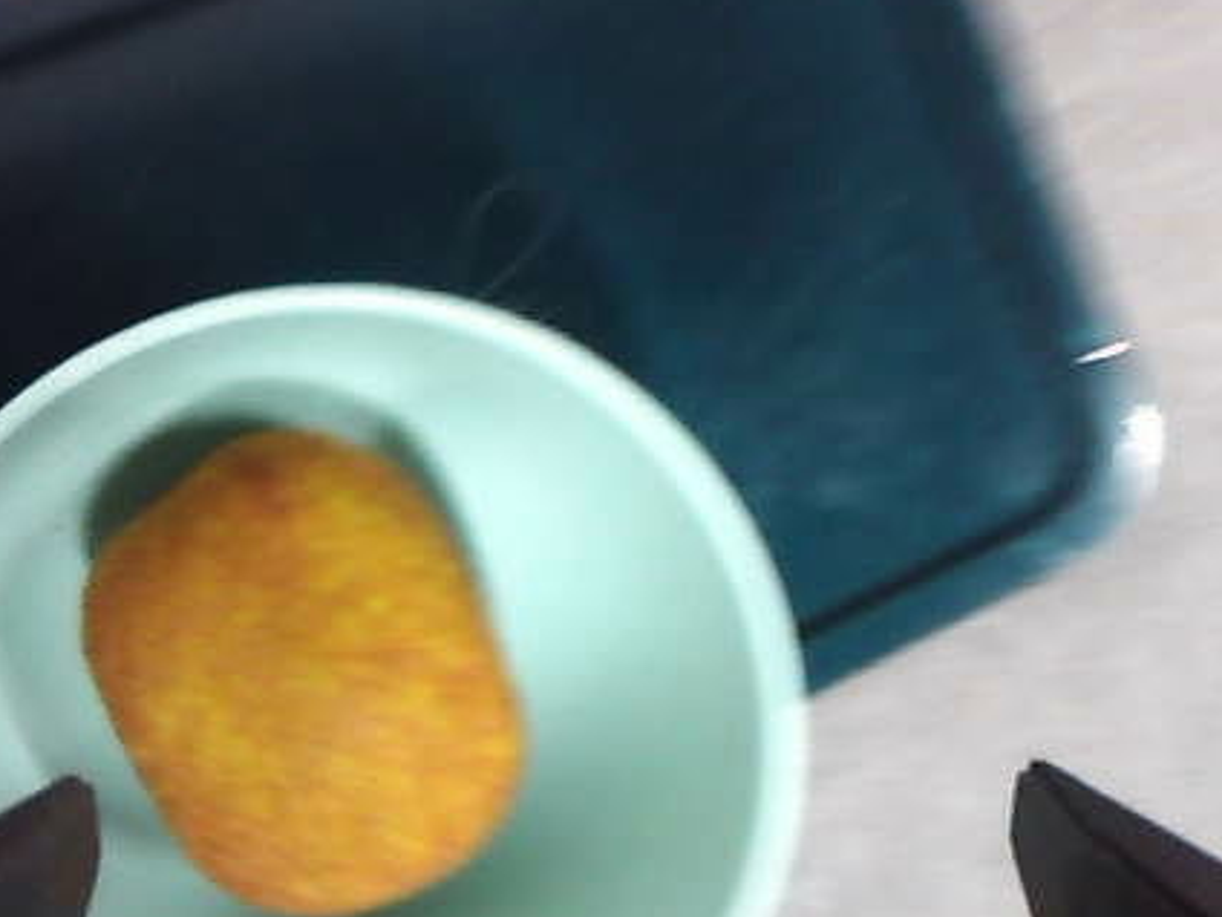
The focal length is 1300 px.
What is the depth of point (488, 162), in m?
0.229
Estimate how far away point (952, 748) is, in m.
0.254
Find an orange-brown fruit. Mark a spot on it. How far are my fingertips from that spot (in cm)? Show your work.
Where the fingertips would meet: at (571, 806), depth ≈ 12.3 cm
Orange-brown fruit: at (292, 656), depth ≈ 17.9 cm
Forward = object depth − fingertip depth = 17.9 − 12.3 = 5.6 cm
Right of the fingertips ≈ -3.8 cm
Down from the fingertips ≈ -0.7 cm
Total distance = √(forward² + right² + down²) = √(5.6² + (-3.8)² + (-0.7)²) = 6.8 cm
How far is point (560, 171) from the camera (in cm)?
23.1
